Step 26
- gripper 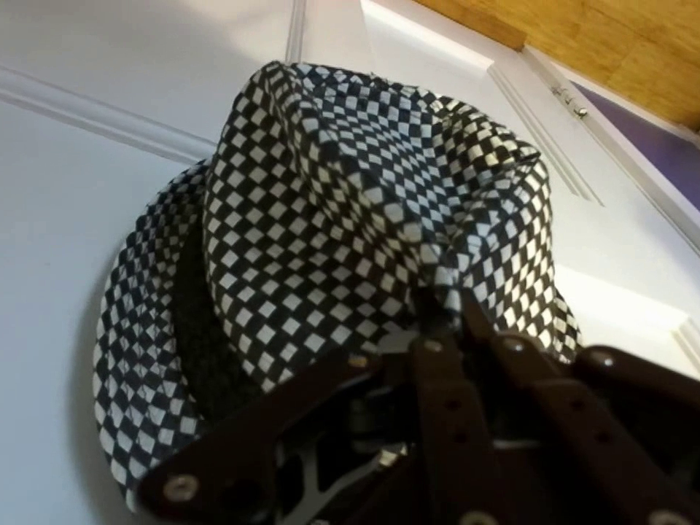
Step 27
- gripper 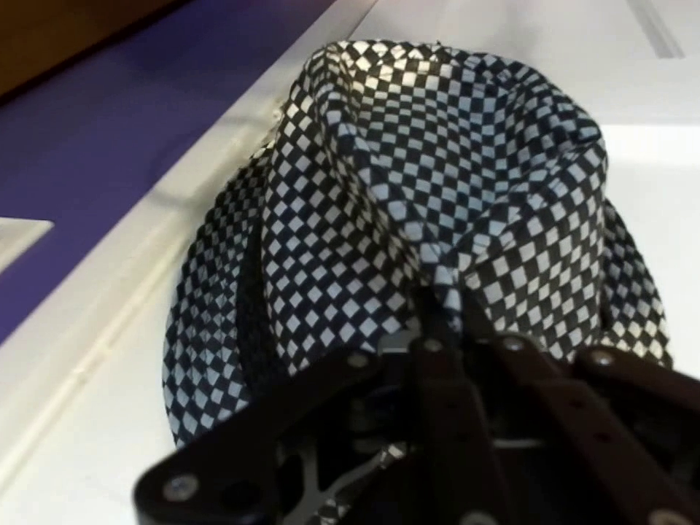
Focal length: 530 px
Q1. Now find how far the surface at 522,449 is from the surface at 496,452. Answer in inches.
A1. 0.2 inches.

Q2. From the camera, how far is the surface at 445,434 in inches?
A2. 3.5 inches.

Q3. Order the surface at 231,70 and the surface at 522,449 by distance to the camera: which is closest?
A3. The surface at 522,449.

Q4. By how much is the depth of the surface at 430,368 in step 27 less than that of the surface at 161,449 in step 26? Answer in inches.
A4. 3.0 inches.

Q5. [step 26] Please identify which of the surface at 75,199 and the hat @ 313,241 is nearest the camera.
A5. The hat @ 313,241.

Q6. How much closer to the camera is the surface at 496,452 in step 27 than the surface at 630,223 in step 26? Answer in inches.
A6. 20.8 inches.

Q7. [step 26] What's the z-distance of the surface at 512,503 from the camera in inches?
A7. 2.9 inches.

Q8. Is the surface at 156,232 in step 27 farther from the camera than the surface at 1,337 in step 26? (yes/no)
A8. Yes.

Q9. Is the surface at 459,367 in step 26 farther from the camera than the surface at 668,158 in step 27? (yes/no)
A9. No.

